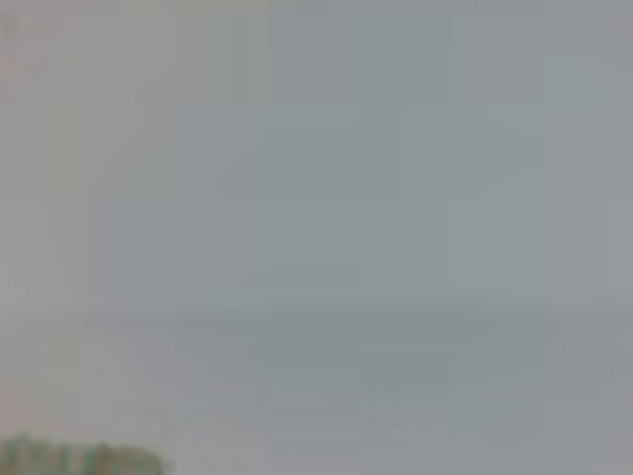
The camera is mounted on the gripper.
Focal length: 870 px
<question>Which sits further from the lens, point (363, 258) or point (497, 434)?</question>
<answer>It's point (363, 258).</answer>
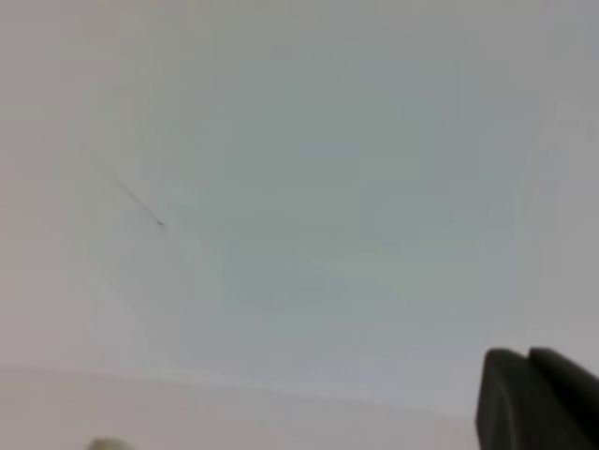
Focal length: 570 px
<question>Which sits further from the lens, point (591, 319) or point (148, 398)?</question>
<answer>It's point (148, 398).</answer>
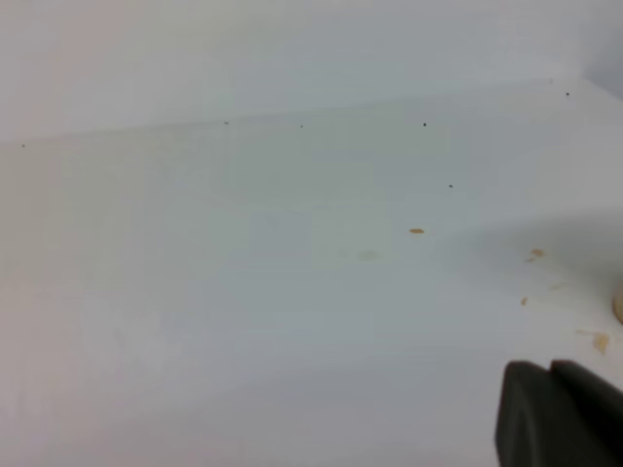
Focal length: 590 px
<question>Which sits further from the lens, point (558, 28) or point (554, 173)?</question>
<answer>It's point (558, 28).</answer>
